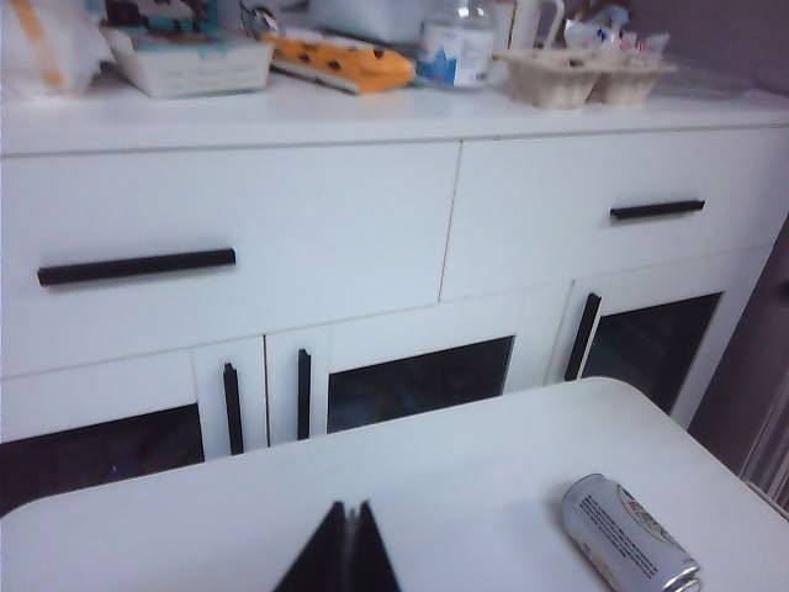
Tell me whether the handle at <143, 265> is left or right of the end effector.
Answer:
left
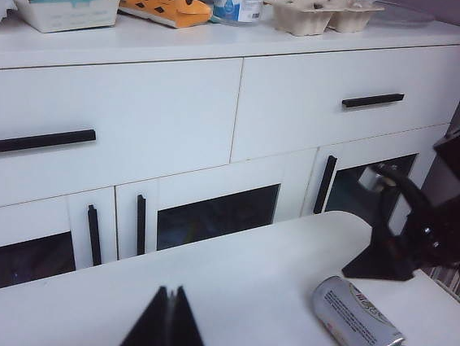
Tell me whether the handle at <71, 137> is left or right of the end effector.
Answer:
left
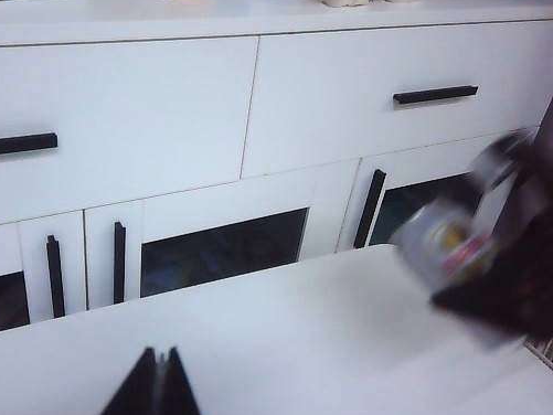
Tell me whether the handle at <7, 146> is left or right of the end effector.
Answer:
left
